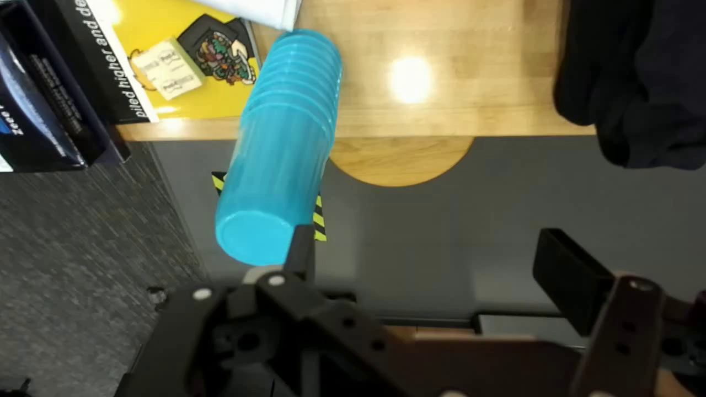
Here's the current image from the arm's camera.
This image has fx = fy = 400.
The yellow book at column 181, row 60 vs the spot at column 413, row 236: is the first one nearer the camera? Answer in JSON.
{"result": true}
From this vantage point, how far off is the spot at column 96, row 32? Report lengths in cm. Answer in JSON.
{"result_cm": 39.3}
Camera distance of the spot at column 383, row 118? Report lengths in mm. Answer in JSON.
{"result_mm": 454}
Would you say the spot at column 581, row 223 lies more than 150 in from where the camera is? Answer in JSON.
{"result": false}
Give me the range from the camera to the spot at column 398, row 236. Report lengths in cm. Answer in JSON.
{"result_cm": 192.0}
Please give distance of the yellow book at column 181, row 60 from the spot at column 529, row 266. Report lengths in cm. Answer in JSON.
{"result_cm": 197.1}
